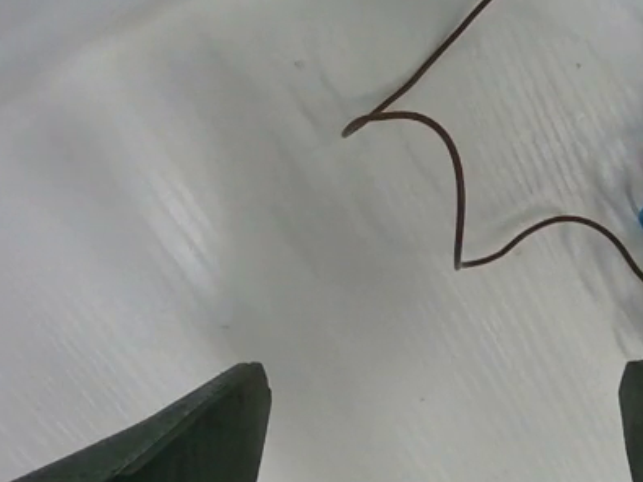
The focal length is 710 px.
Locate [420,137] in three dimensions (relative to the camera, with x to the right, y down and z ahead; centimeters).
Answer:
(3.1, -3.1, 21.4)

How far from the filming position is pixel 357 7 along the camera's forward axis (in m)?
0.208

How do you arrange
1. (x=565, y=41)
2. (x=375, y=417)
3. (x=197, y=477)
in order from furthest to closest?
(x=375, y=417) → (x=565, y=41) → (x=197, y=477)

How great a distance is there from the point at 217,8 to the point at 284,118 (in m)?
0.034

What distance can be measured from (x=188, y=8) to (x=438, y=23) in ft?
0.231

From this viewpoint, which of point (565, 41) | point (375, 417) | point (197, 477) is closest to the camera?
point (197, 477)

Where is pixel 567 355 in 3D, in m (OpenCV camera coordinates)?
(0.083, 0.039, 0.226)

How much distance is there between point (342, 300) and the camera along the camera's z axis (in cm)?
22.3

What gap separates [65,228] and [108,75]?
46 millimetres

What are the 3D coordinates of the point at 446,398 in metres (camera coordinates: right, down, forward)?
(0.042, 0.052, 0.228)

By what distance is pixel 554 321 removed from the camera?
224 millimetres

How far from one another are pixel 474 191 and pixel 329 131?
4.8cm

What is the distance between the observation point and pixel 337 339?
225 millimetres

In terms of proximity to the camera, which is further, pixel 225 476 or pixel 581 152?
pixel 581 152

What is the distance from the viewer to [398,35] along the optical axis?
0.686 ft

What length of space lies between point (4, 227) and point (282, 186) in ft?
0.259

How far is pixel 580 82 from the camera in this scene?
21.0 cm

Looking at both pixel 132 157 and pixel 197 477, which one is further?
pixel 132 157

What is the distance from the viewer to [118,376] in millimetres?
228

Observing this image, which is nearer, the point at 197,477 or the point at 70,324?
the point at 197,477

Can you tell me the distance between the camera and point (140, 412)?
23.0cm

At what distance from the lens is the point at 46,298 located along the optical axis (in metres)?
0.224

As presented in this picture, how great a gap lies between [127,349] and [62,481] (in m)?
0.138
